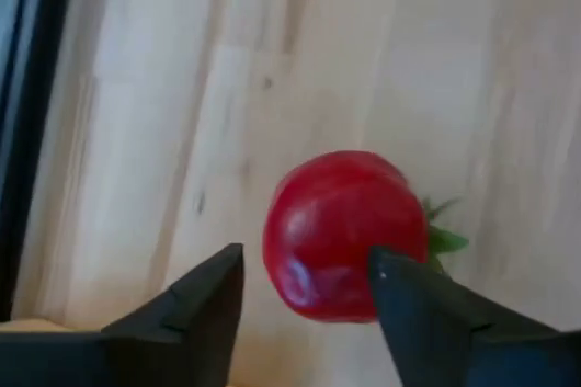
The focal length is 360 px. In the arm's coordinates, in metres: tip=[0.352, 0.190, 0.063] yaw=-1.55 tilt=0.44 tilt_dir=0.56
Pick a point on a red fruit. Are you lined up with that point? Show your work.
Red fruit: pixel (345, 208)
Going straight down, the gripper lands at: (313, 260)
Offset right in the picture: about 0.010 m
Offset up in the picture: about 0.016 m
Picture right, in the arm's axes = (cos(yaw), sin(yaw)) = (cos(-1.55), sin(-1.55)) = (0.021, -1.000)
Picture up, in the arm's axes = (-sin(yaw), cos(yaw)) = (1.000, 0.021)
Move = offset right * picture right + offset up * picture up = 0.010 * (0.021, -1.000) + 0.016 * (1.000, 0.021) = (0.016, -0.010) m
Goal = tip + move = (0.352, 0.190) + (0.016, -0.010) = (0.368, 0.180) m
Length of the move = sqrt(0.016^2 + (-0.010)^2) = 0.019 m
Lined up (within 0.02 m)? 0.019 < 0.02, so yes
